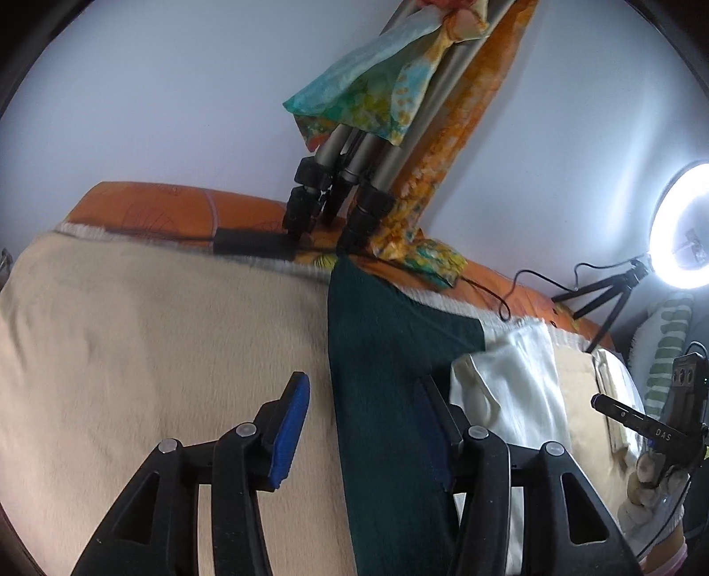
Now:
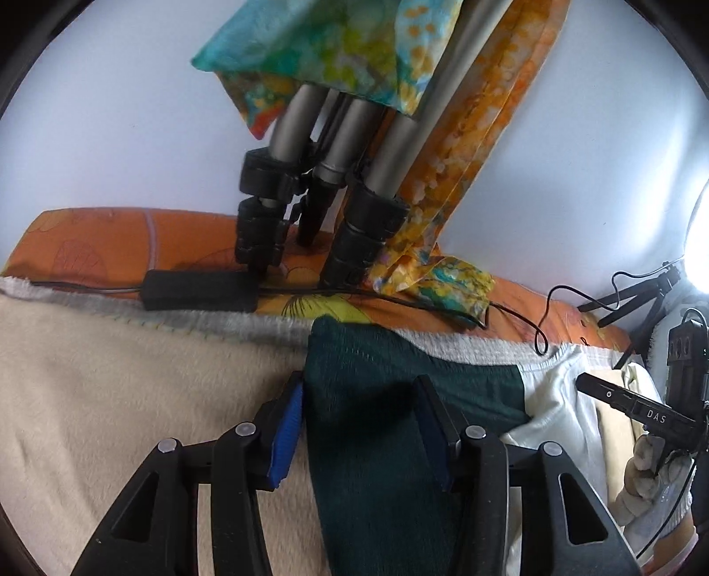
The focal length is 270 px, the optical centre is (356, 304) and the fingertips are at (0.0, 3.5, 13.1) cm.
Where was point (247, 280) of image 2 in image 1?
[287, 241]
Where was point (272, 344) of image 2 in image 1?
[306, 278]
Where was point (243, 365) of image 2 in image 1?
[287, 287]
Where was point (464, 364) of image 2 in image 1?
[435, 309]
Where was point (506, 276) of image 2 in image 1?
[477, 260]
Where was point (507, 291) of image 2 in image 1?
[478, 272]
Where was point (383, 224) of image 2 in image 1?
[381, 208]
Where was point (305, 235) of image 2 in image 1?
[327, 216]
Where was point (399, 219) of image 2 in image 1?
[391, 205]
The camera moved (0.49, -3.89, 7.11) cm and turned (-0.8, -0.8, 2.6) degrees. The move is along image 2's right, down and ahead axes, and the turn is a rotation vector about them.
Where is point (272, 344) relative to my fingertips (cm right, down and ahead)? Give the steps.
Same point in image 1: (306, 278)
Lens distortion: small
Corrected for the turn = (306, 278) rotated by (0.8, 0.8, -2.6) degrees = (309, 276)
Disparity in y = 276 - 344 = -68 px
Pixels from centre = 276 - 304 = -28 px
Depth = (focal length · move down - pixels from centre · move ahead) / disparity = (270 · (-3.89) - (-28) · 7.11) / (-68) = (-1050.3 - (-199.08)) / (-68) = -851.22 / (-68) = 12.5 cm
Right of the camera ≈ -4.1 cm
Down from the camera ≈ 1.9 cm
Offset = (right, down, depth) - fingertips = (-4.1, 1.9, 12.5) - (0.0, 3.5, 13.1) = (-4.1, -1.6, -0.6) cm
Is that point where the fingertips would close? maybe
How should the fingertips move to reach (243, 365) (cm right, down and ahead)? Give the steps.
Same point in image 1: (287, 287)
Lens distortion: small
Corrected for the turn = (287, 287) rotated by (0.8, 0.8, -2.6) degrees = (290, 286)
Disparity in y = 286 - 365 = -79 px
Pixels from centre = 286 - 304 = -18 px
Depth = (focal length · move down - pixels from centre · move ahead) / disparity = (270 · (-3.89) - (-18) · 7.11) / (-79) = (-1050.3 - (-127.98)) / (-79) = -922.32 / (-79) = 11.7 cm
Right of the camera ≈ -5.4 cm
Down from the camera ≈ 2.9 cm
Offset = (right, down, depth) - fingertips = (-5.4, 2.9, 11.7) - (0.0, 3.5, 13.1) = (-5.4, -0.6, -1.4) cm
Is that point where the fingertips would close? no
